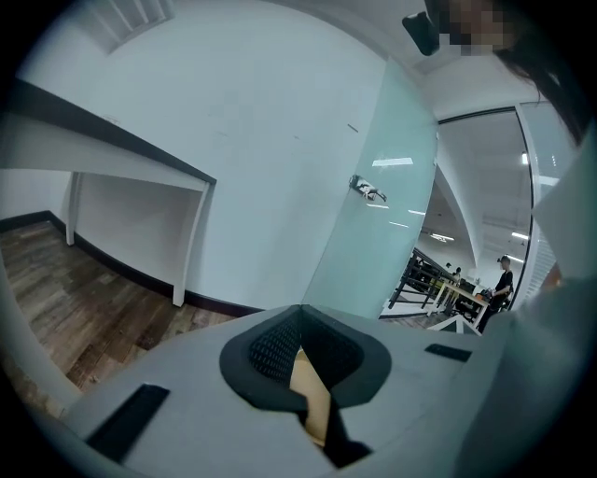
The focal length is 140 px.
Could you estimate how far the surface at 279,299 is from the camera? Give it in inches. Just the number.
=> 35.3
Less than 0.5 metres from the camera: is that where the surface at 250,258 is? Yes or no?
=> no
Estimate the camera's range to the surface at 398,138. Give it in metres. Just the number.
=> 0.796
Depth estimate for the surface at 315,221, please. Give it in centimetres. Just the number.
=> 84.8
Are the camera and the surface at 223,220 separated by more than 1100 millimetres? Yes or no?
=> no
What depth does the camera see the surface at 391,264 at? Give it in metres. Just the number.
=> 1.037
